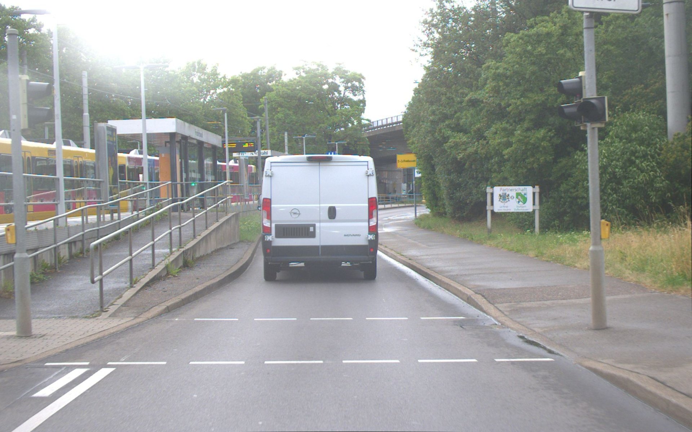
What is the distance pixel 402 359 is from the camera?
11061mm

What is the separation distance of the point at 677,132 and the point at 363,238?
11946 millimetres

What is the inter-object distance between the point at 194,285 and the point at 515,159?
16.8 m

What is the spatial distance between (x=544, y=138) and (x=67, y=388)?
78.7ft

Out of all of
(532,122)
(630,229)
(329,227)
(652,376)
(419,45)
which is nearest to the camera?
(652,376)

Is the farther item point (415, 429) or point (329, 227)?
point (329, 227)

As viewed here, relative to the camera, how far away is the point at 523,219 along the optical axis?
111ft

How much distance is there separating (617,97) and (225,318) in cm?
1915

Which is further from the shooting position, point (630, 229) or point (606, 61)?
point (606, 61)

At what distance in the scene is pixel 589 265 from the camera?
810 inches

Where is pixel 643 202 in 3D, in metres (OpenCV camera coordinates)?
(7.25, -0.21, 29.85)

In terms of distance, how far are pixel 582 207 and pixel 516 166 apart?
231cm

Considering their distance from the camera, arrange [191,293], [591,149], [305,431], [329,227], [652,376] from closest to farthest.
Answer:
[305,431], [652,376], [191,293], [329,227], [591,149]

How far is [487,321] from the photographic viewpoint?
14689 millimetres

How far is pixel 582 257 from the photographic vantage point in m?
22.4

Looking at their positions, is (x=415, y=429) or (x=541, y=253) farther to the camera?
(x=541, y=253)

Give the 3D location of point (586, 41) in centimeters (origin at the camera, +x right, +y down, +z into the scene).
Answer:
(661, -461, 3362)

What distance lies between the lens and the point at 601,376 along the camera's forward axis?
10.00 m

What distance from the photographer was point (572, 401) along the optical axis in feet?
29.0

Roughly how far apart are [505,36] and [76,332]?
98.3 feet

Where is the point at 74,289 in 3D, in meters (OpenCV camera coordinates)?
(-3.85, 1.12, 17.66)

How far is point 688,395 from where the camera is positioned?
828 centimetres

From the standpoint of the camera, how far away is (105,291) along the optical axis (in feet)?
57.3
